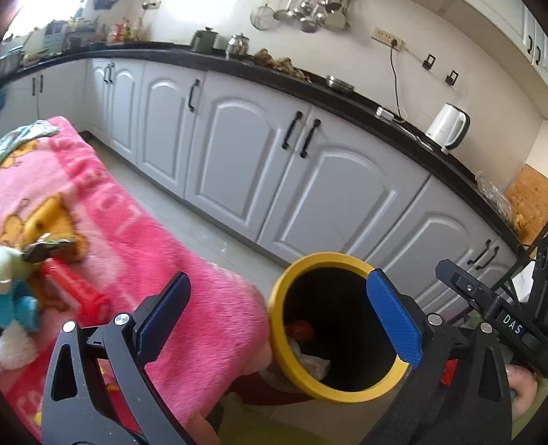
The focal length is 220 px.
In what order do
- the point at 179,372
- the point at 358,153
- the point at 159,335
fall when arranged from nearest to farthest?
1. the point at 159,335
2. the point at 179,372
3. the point at 358,153

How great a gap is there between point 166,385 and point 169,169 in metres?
0.96

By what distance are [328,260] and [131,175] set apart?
48.14 inches

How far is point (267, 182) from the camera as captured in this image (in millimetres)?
738

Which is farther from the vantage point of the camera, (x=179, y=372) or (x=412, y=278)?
(x=412, y=278)

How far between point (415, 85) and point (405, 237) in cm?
78.4

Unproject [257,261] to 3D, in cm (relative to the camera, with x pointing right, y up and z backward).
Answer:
(-7.5, -17.7, -97.5)

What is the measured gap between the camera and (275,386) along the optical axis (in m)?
0.39

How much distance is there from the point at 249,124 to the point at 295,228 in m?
0.40

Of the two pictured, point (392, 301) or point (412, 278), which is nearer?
point (392, 301)

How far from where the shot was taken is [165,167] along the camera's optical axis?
91.6 centimetres

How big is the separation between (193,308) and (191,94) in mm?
751

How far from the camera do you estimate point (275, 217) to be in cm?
80.3

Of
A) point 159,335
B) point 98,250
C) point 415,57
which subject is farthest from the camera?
point 415,57

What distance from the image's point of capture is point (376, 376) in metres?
0.27

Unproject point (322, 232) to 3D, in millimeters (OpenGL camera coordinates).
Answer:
(170, -35, -754)

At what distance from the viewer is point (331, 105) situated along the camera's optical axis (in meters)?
0.51

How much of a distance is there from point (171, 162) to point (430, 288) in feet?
4.06

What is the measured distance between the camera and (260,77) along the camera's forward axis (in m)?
0.53

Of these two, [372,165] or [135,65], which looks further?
[135,65]

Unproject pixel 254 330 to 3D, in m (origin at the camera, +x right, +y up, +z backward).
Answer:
(-0.020, -0.111, -0.203)

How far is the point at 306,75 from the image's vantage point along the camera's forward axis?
2.957 ft

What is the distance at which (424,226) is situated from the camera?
574 millimetres
